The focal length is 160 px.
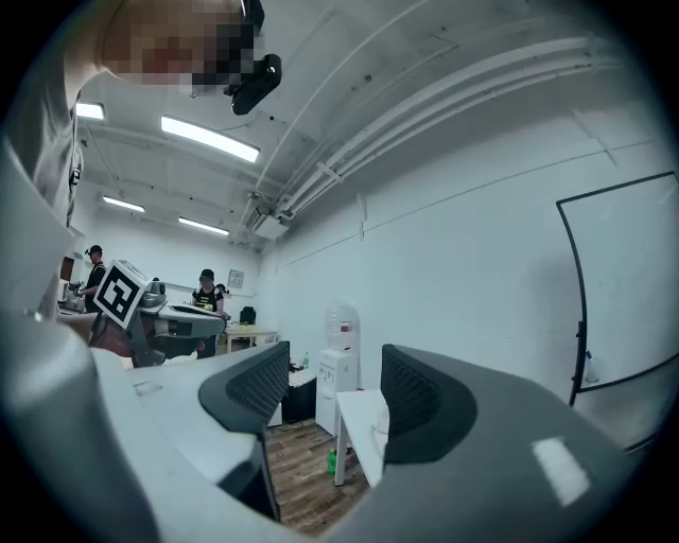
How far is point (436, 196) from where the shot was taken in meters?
1.216

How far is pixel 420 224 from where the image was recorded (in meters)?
1.296

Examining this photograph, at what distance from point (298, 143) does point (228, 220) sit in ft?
9.000

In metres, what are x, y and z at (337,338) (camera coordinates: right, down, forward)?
(-0.003, 0.681, 1.459)

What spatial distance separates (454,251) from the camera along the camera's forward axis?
104.2cm

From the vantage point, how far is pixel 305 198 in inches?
86.54

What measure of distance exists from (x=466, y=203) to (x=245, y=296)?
551.6 centimetres

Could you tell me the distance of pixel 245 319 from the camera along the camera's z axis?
4213mm

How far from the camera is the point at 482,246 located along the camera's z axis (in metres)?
0.891

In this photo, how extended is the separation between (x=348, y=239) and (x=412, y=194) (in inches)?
35.41

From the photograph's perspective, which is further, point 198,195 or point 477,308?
point 198,195

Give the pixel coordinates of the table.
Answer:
(363, 417)

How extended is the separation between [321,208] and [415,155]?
1.677 meters

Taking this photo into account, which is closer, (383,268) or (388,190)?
(383,268)

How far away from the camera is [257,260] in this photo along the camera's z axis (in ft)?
16.578

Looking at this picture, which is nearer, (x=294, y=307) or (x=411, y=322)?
(x=411, y=322)

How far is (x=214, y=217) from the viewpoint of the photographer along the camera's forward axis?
343.4 cm

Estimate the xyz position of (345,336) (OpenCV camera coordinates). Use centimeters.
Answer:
(6.9, 66.6, 147.4)
